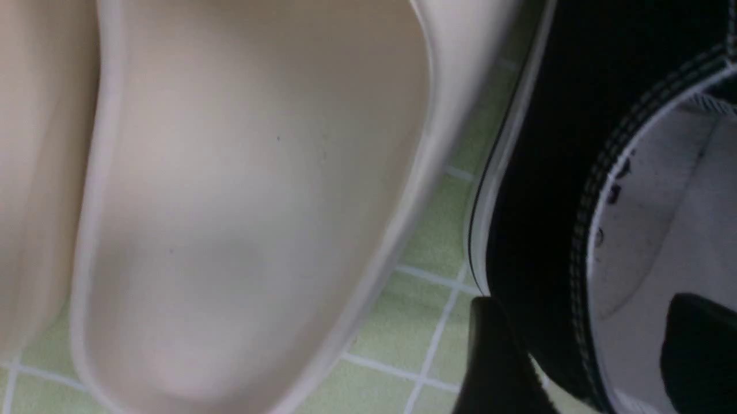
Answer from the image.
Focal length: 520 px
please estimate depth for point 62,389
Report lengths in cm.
About 21 centimetres
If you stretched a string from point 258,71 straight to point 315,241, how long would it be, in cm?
About 6 centimetres
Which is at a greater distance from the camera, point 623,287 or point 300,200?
Point 623,287
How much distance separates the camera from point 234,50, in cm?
About 17 centimetres
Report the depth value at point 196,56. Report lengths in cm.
About 17 centimetres
